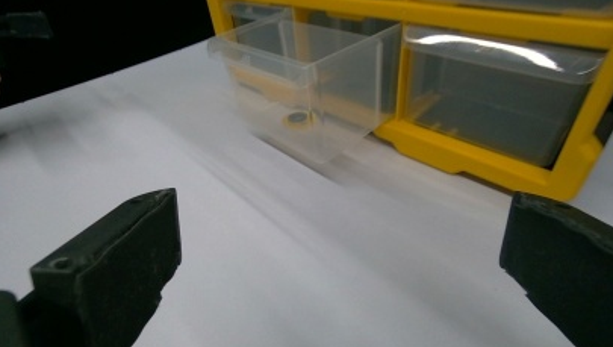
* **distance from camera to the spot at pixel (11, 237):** 10.2 inches
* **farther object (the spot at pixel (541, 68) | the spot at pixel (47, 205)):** The spot at pixel (47, 205)
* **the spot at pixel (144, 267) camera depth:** 2.8 inches
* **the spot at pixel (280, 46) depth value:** 12.4 inches
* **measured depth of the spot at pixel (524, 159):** 8.9 inches
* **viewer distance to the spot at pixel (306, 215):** 9.6 inches
